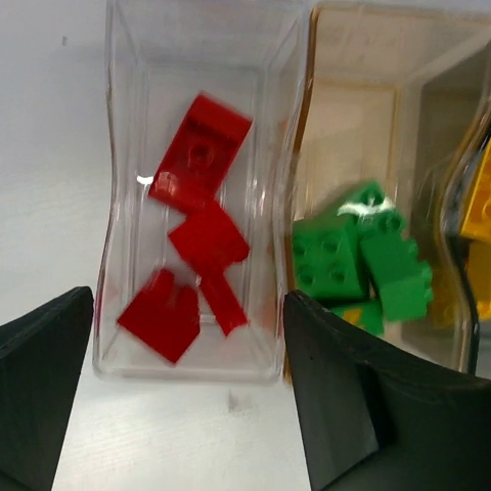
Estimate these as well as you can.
**A curtain drawn across the picture starting from the right side would cover which first, the red lego at (211, 133) or the green brick at (400, 276)?**
the green brick

**If a cover slid in from the right edge of the image, would the green brick at (400, 276) be hidden before or after the red lego at (211, 133)?**
before

**In OpenGL-style texture coordinates with v = 0 at the bottom of the image, which has the smaller v, the red lego at (211, 133) or the green brick at (400, 276)?**
the green brick

